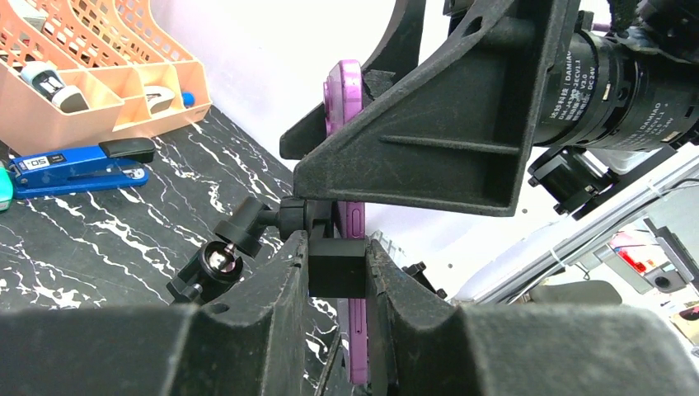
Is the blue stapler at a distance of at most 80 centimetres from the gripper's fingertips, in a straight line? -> yes
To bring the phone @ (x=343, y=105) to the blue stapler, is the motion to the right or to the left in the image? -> left
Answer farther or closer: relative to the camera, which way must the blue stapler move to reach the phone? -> closer
